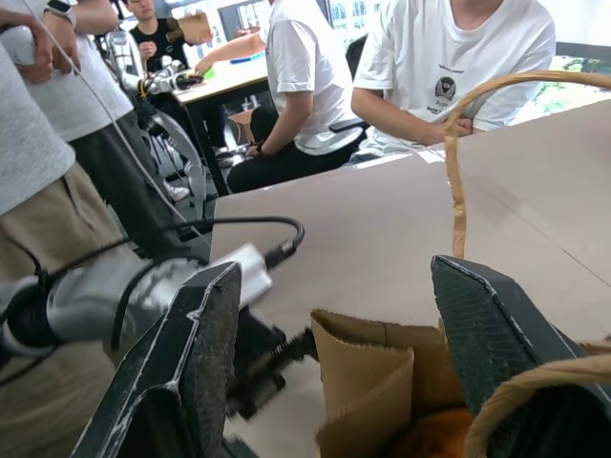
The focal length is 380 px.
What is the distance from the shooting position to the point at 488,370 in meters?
0.074

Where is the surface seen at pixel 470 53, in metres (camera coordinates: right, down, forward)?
(0.414, -0.428, 0.911)

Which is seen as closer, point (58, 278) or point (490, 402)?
point (490, 402)

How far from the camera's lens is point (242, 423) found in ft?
0.888

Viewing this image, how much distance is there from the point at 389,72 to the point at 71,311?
0.954 meters

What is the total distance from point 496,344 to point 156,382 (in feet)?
0.201

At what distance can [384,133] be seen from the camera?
107.6 cm

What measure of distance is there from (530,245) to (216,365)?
439 mm

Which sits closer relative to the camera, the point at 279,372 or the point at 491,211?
the point at 279,372

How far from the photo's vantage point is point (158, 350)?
6.6 centimetres

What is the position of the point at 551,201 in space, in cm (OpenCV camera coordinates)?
(31.9, -3.4, 47.5)

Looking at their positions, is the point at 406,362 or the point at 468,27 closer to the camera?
the point at 406,362

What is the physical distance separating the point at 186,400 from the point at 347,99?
1.292 m

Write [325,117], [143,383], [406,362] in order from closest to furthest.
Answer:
[143,383] < [406,362] < [325,117]

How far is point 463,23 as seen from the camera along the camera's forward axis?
890 millimetres

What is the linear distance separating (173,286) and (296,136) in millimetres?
1054

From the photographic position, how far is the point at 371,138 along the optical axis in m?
1.141

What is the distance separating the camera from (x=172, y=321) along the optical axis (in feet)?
0.234

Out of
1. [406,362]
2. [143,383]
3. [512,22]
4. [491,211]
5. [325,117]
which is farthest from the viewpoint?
[325,117]

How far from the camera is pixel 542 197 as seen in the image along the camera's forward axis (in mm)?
484

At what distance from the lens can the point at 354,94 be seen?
1.055m

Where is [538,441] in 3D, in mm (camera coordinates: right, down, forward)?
(39, 35, 60)

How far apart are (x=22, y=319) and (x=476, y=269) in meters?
0.341
